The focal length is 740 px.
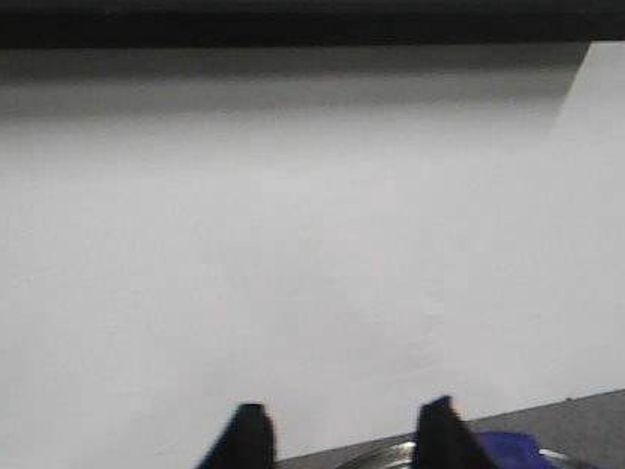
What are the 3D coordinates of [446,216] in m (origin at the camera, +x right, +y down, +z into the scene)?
(0.091, -0.012, 0.500)

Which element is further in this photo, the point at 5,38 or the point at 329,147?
the point at 329,147

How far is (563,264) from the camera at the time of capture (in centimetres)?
54.4

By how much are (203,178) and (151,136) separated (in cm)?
3.8

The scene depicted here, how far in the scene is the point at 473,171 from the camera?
1.626ft

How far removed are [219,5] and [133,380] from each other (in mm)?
244

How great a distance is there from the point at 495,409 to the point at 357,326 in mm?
154

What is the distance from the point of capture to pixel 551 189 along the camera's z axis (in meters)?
0.518

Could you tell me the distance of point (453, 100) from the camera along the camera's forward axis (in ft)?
1.558

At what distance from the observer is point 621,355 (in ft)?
1.971

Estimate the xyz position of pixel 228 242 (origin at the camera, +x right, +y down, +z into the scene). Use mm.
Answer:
(-51, 5, 457)

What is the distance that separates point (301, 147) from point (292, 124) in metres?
0.015

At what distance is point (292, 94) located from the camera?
44.2cm

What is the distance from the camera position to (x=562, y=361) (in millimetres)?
582

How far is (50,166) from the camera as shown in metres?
0.413

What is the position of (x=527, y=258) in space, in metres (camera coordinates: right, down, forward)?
(0.156, 0.017, 0.532)

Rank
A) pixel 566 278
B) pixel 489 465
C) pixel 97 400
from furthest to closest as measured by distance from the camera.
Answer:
pixel 566 278 > pixel 97 400 > pixel 489 465

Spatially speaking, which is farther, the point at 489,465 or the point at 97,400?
the point at 97,400

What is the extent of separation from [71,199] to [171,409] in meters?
0.153

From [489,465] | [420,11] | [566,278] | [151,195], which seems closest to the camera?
[489,465]

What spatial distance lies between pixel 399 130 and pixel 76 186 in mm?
196

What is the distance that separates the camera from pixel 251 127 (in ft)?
1.445
